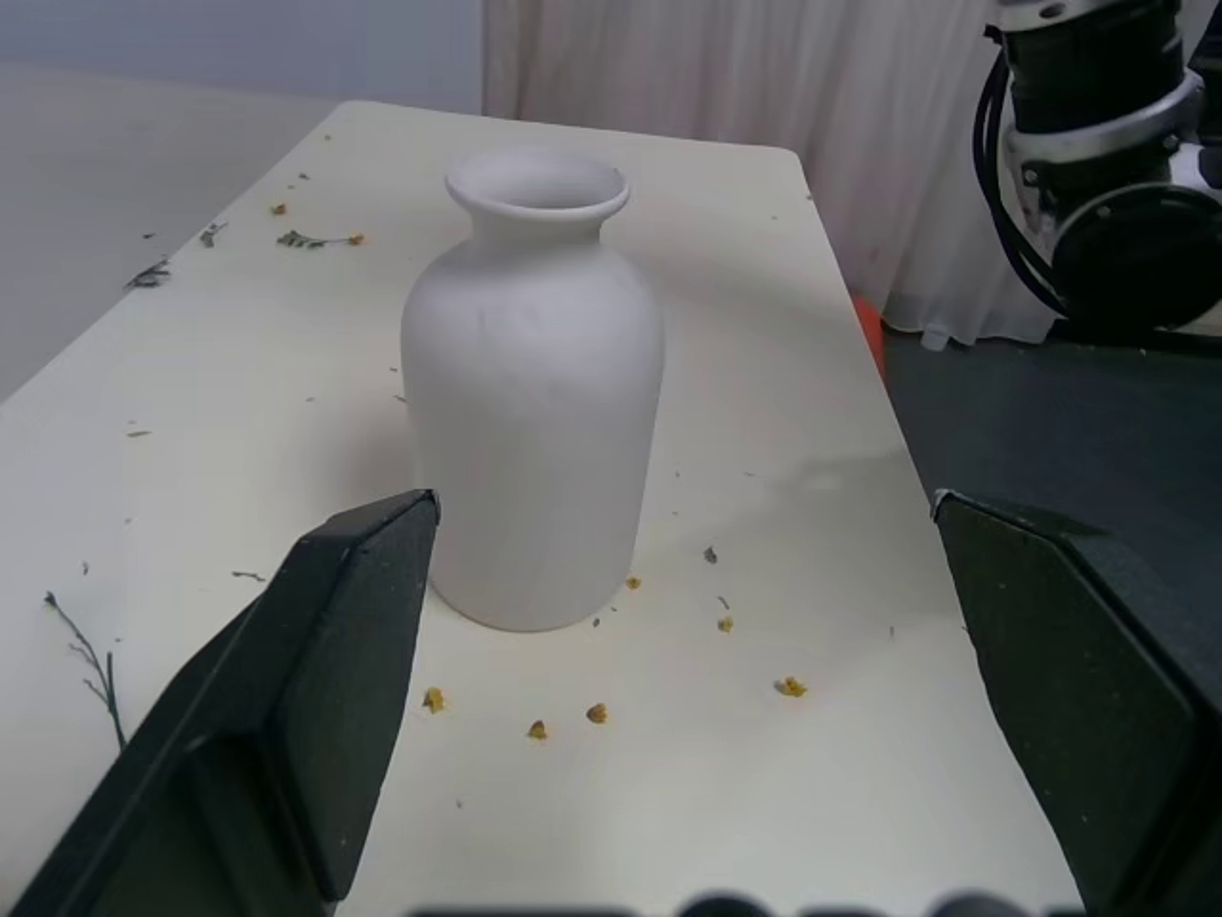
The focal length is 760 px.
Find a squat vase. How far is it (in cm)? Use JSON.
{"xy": [537, 419], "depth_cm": 19.2}
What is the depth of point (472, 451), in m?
0.199
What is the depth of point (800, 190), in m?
0.586
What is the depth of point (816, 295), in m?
0.451
